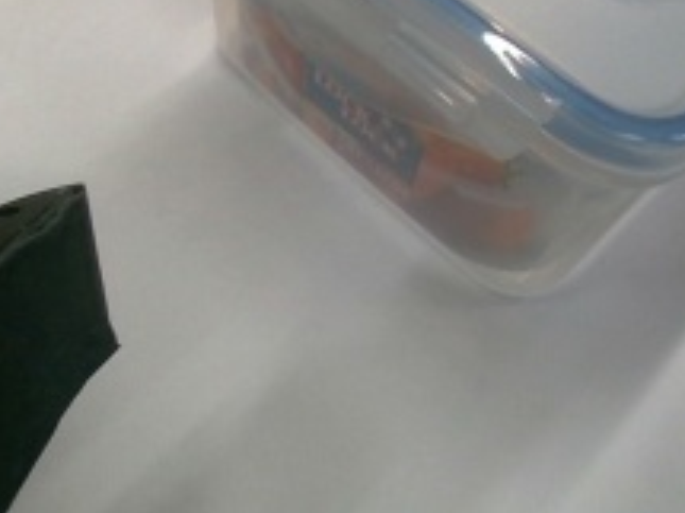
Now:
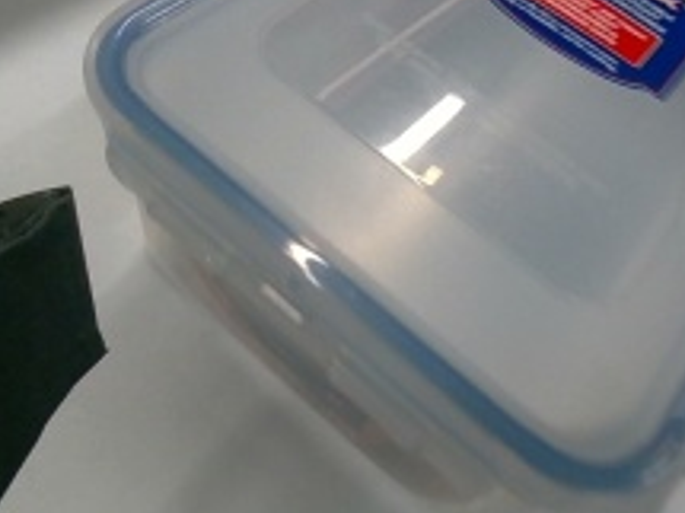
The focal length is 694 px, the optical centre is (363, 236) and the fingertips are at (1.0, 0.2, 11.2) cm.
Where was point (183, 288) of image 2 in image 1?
[249, 76]
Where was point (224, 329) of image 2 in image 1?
[286, 111]
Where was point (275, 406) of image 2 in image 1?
[336, 193]
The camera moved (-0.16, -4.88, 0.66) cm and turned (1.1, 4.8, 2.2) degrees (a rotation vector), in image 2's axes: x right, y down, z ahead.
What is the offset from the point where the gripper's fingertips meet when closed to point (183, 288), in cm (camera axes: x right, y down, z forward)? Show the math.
Match in image 1: (249, 76)
Lens distortion: small
Without the rotation = (249, 76) rotated by (-1.1, -4.8, -2.2) degrees = (183, 93)
Disparity in y = 93 − 288 = -195 px
Pixels from centre = 93 − 236 = -143 px
Depth = (focal length × move down − pixels from centre × move ahead) / disparity = (694 × (-4.88) − (-143) × 0.66) / (-195) = (-3386.72 − (-94.38)) / (-195) = -3292.34 / (-195) = 16.9 cm
Right of the camera = (x − centre x) × depth / focal length = (183 − 363) × 16.9 / 694 = -4.4 cm
Down from the camera = (y − centre y) × depth / focal length = (288 − 236) × 16.9 / 694 = 1.3 cm
Offset = (right, down, depth) − fingertips = (-4.4, 1.3, 16.9) − (1.0, 0.2, 11.2) = (-5.4, 1.1, 5.7) cm
Between the fingers? no
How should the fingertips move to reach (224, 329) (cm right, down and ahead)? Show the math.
Match in image 1: (286, 111)
Lens distortion: small
Without the rotation = (286, 111) rotated by (-1.1, -4.8, -2.2) degrees = (222, 127)
Disparity in y = 127 − 329 = -202 px
Pixels from centre = 127 − 236 = -109 px
Depth = (focal length × move down − pixels from centre × move ahead) / disparity = (694 × (-4.88) − (-109) × 0.66) / (-202) = (-3386.72 − (-71.94)) / (-202) = -3314.78 / (-202) = 16.4 cm
Right of the camera = (x − centre x) × depth / focal length = (224 − 363) × 16.4 / 694 = -3.3 cm
Down from the camera = (y − centre y) × depth / focal length = (329 − 236) × 16.4 / 694 = 2.2 cm
Offset = (right, down, depth) − fingertips = (-3.3, 2.2, 16.4) − (1.0, 0.2, 11.2) = (-4.3, 2.0, 5.2) cm
Between the fingers? no
